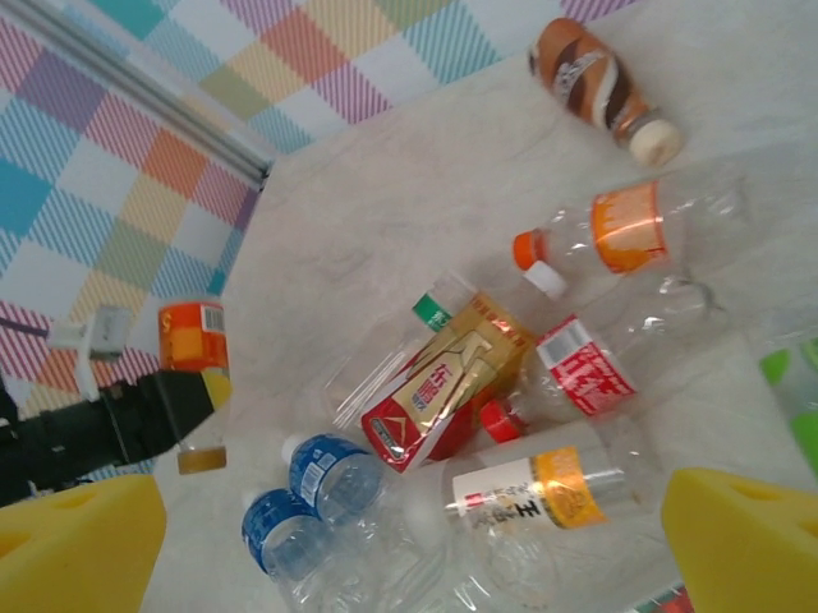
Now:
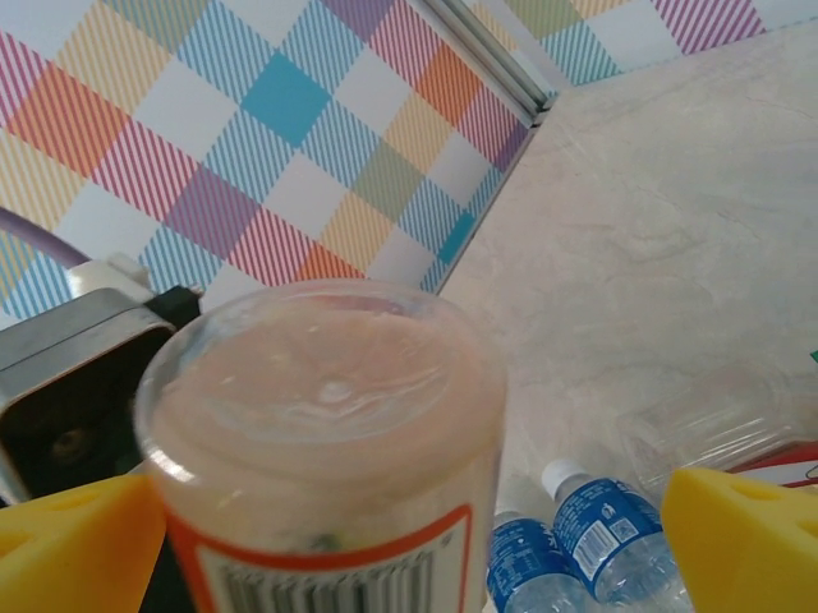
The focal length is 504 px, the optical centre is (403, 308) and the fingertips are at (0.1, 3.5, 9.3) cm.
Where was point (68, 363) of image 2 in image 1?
out of view
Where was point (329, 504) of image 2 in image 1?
out of view
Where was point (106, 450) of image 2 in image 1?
out of view
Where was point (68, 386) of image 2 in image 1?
out of view
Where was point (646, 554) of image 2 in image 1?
[343, 472]
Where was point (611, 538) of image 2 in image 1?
[319, 469]
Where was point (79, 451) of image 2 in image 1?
out of view
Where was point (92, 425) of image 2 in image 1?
out of view
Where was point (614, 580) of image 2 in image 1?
[323, 497]
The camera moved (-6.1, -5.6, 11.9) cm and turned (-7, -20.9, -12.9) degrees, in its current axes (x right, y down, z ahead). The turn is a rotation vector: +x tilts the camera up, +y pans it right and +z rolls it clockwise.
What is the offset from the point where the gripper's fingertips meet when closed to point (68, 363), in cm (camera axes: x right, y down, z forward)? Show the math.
In image 1: out of view, so can't triangulate
Depth by eye: about 11.2 cm
Right of the camera = (x - centre x) * depth / focal length = (68 - 403) * 11.2 / 504 = -7.4 cm
Down from the camera = (y - centre y) * depth / focal length = (363 - 308) * 11.2 / 504 = 1.2 cm
Offset = (right, down, depth) - fingertips = (-7.4, 1.2, 11.2) - (0.1, 3.5, 9.3) = (-7.5, -2.3, 1.9) cm
Would closing now pinch that exact spot? no
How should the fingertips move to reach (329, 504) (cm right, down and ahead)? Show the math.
In image 1: out of view, so can't triangulate
Depth by eye: about 6.9 cm
Right of the camera = (x - centre x) * depth / focal length = (329 - 403) * 6.9 / 504 = -1.0 cm
Down from the camera = (y - centre y) * depth / focal length = (504 - 308) * 6.9 / 504 = 2.7 cm
Offset = (right, down, depth) - fingertips = (-1.0, 2.7, 6.9) - (0.1, 3.5, 9.3) = (-1.1, -0.8, -2.4) cm
Would closing now pinch that exact spot? maybe
